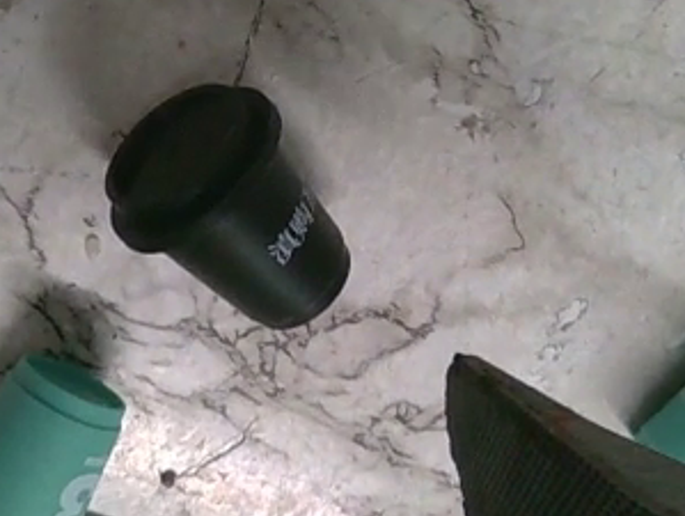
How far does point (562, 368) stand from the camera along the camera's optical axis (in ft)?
0.747

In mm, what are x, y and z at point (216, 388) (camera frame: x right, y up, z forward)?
(-28, -29, 200)

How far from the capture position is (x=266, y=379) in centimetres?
20.3

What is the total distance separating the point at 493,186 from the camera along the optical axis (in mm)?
204

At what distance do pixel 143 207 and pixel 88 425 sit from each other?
0.045 m

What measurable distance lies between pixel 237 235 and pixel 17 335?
6.0cm

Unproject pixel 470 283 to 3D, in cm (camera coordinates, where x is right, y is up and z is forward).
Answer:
(2.9, -0.6, 21.1)

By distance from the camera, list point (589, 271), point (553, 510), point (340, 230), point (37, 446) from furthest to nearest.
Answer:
point (589, 271) > point (340, 230) > point (37, 446) > point (553, 510)

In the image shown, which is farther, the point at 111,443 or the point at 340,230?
the point at 340,230

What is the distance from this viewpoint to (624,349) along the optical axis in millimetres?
232

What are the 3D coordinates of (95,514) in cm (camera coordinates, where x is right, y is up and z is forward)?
(-5.7, -5.9, 20.1)

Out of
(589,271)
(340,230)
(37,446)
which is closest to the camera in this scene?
(37,446)

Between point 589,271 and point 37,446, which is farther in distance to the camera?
point 589,271

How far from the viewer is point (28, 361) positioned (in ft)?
0.557

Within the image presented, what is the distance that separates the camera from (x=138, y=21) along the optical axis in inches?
6.58

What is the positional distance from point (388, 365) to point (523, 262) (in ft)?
0.128

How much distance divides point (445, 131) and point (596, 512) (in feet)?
0.370

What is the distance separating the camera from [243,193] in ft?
0.495

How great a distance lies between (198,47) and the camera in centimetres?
17.2

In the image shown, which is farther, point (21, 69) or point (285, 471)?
point (285, 471)

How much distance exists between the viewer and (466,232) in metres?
0.206

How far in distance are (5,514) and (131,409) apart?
0.133 ft
